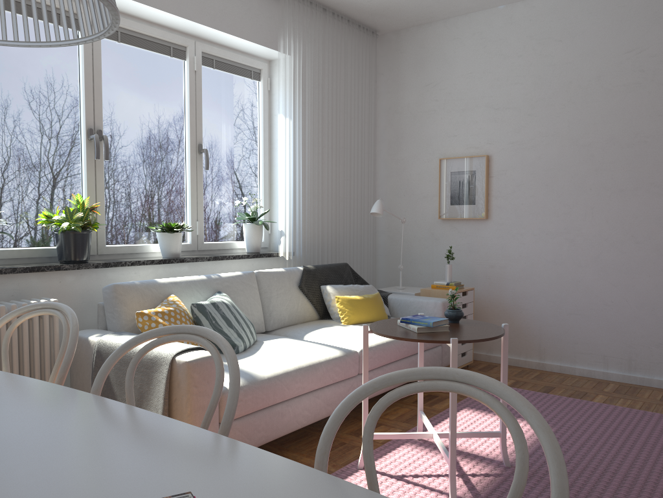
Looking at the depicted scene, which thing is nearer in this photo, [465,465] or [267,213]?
[465,465]

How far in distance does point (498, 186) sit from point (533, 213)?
0.36 metres

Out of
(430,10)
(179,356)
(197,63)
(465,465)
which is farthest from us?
(430,10)

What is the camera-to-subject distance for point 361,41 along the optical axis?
501 cm

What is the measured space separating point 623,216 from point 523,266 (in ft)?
2.68

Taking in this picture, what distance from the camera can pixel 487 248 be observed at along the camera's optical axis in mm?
4794

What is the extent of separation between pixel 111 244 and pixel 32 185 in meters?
0.58

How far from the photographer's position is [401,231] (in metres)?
5.30

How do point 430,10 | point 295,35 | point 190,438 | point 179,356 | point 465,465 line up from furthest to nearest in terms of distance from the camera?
1. point 430,10
2. point 295,35
3. point 465,465
4. point 179,356
5. point 190,438

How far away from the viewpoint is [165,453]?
3.09ft

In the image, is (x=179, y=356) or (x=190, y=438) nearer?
(x=190, y=438)

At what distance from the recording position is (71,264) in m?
3.07

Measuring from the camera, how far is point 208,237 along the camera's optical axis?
417 cm

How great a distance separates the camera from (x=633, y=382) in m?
4.15

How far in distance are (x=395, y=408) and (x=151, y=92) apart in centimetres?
257

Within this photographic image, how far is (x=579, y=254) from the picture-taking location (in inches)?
171

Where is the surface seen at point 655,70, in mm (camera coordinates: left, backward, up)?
(-2253, -3991, 1310)

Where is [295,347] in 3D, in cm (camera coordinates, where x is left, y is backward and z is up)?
(20, -322, -49)

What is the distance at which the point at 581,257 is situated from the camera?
14.3 ft

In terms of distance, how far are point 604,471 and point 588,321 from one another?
1.89 meters

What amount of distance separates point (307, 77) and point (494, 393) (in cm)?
398

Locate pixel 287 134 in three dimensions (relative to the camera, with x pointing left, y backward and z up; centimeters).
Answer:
(33, -430, 93)
